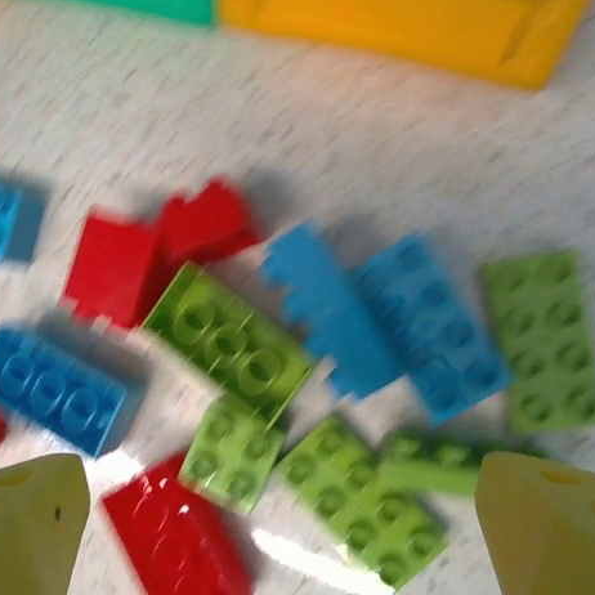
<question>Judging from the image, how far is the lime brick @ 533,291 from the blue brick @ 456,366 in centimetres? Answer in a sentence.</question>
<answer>As the crow flies, the lime brick @ 533,291 to the blue brick @ 456,366 is 4.1 centimetres.</answer>
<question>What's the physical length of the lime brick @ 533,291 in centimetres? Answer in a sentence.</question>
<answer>Measured end to end, the lime brick @ 533,291 is approximately 6.3 centimetres.</answer>
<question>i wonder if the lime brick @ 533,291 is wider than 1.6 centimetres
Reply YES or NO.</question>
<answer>YES</answer>
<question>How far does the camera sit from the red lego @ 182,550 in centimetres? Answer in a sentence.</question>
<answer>The camera sees the red lego @ 182,550 at a depth of 18.9 centimetres.</answer>
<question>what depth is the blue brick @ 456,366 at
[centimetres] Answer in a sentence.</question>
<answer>The depth of the blue brick @ 456,366 is 17.7 centimetres.</answer>
